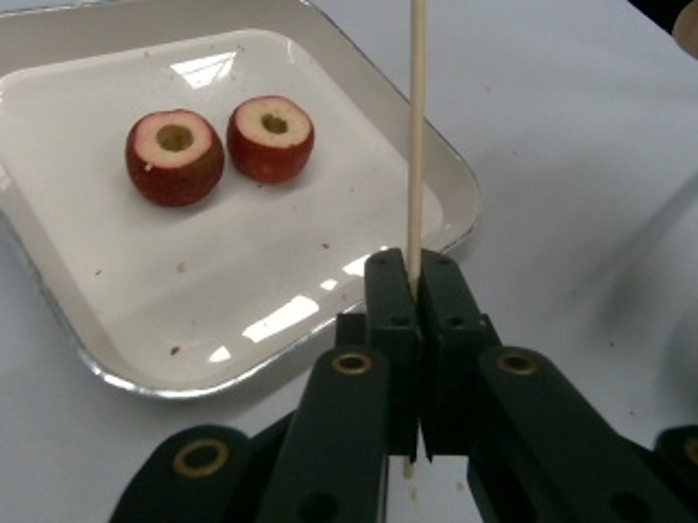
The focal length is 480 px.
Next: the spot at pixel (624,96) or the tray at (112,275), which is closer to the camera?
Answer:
The tray at (112,275).
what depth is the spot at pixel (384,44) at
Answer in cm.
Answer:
Around 25.3 centimetres.
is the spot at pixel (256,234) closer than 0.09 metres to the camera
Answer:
No.
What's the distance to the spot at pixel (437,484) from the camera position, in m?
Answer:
Around 0.141 metres.
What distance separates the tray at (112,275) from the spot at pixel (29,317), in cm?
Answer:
Around 2.4 centimetres.
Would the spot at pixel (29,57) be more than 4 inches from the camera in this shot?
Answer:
Yes.
